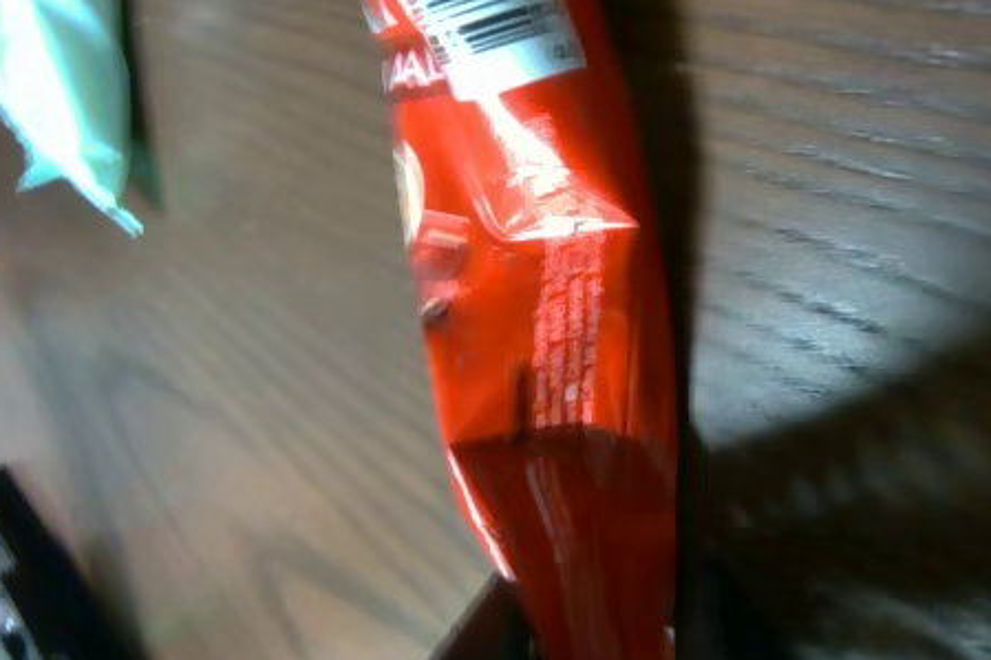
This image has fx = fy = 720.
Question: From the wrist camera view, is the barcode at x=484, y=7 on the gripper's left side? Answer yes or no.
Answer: yes

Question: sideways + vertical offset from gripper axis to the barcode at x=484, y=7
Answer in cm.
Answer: left by 1.2 cm / up by 7.3 cm

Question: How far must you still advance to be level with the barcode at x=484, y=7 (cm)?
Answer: ~1.5 cm

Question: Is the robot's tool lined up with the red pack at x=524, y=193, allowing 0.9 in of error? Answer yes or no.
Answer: no

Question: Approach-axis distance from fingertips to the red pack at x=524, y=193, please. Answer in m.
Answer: ~0.011 m

